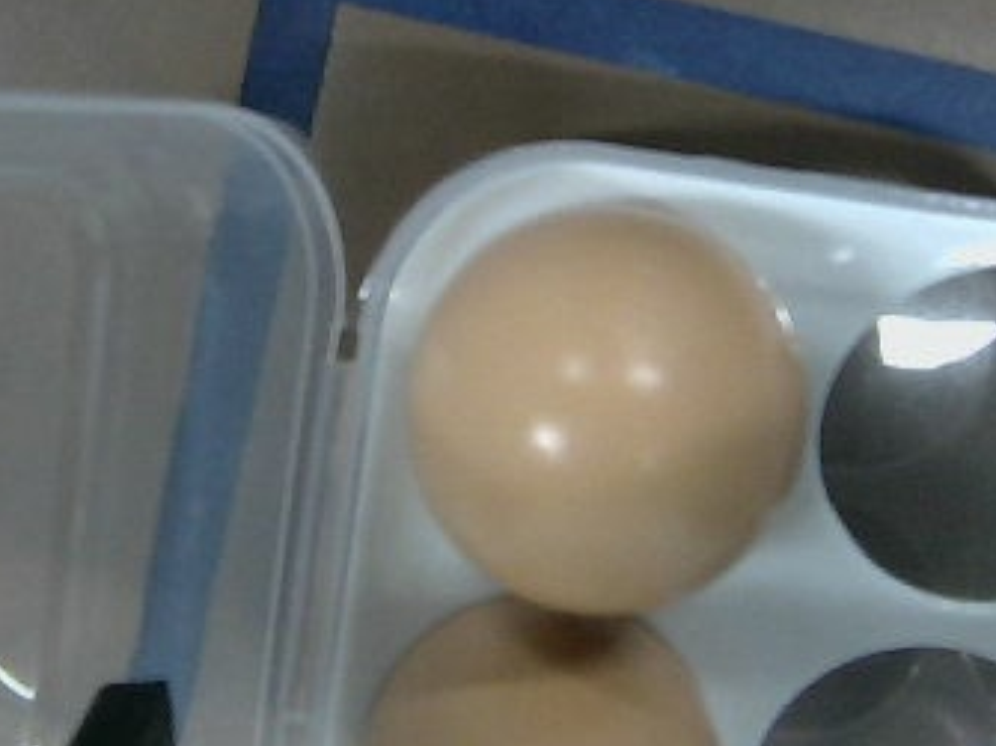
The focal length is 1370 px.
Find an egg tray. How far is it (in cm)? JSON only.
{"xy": [929, 682], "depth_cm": 18.3}
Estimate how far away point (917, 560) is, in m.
0.169
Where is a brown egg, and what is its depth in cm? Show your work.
Position in the image: (605, 375)
Endpoints: (463, 549), (745, 268)
Size in pixels = √((745 − 463)² + (549 − 268)²) = 398 px
Physical size ≈ 3.9 cm
Distance = focal length × physical size ÷ size in pixels = 1370 × 3.9 ÷ 398 = 13.4 cm
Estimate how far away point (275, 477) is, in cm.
17.3
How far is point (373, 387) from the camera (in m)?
0.148
